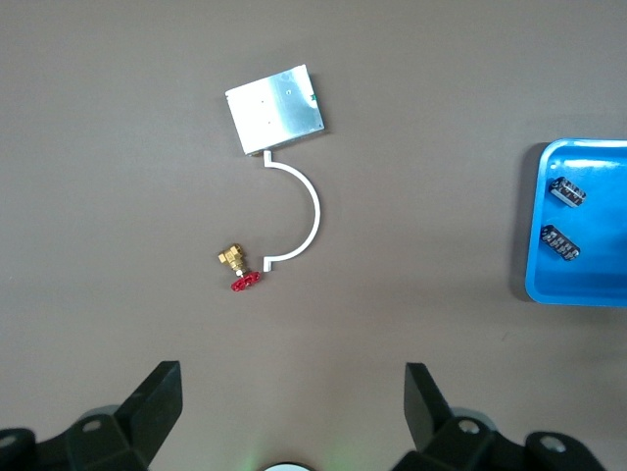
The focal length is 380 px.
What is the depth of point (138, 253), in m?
0.660
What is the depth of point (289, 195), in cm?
63.7
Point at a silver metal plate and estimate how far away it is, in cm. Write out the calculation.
Position in the image: (275, 112)
Edges: (235, 124), (314, 97)
Span in the image = sqrt((314 - 235)^2 + (124 - 97)^2) = 83 px
Real span ≈ 12.8 cm
Distance = focal length * real span / span in the image = 380 * 12.8 / 83 = 58.6 cm
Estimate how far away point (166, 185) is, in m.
0.641
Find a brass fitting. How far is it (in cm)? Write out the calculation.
Position in the image: (231, 257)
Edges: (227, 249), (243, 275)
Span in the image = sqrt((243 - 227)^2 + (275 - 249)^2) = 31 px
Real span ≈ 5.1 cm
Distance = focal length * real span / span in the image = 380 * 5.1 / 31 = 62.5 cm
